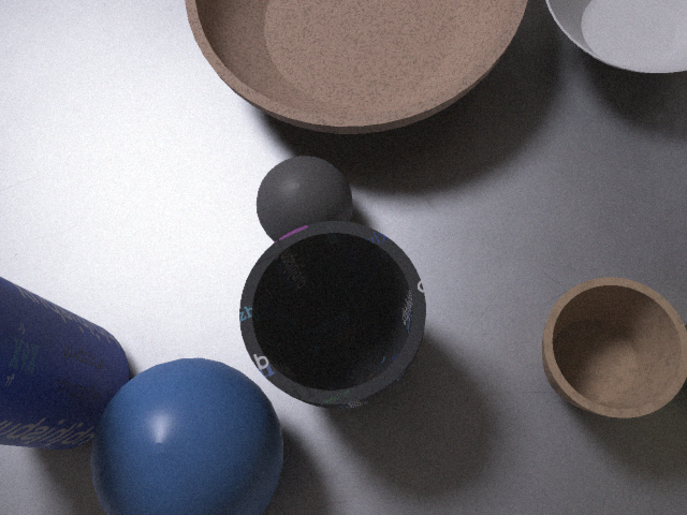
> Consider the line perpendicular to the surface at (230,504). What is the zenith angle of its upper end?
52 degrees
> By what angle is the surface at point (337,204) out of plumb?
36 degrees
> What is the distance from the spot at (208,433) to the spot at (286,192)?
3.8 inches
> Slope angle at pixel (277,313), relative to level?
82 degrees
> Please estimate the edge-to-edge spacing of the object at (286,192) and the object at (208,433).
2.1 inches
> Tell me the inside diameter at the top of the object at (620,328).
1.7 inches
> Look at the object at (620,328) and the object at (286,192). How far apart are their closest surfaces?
3.4 inches
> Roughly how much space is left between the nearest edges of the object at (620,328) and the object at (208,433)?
3.8 inches
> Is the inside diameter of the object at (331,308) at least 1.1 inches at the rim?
yes
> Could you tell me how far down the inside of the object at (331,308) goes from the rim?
2.5 inches
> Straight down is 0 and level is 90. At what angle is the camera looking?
18 degrees
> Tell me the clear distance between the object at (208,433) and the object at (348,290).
0.3 inches
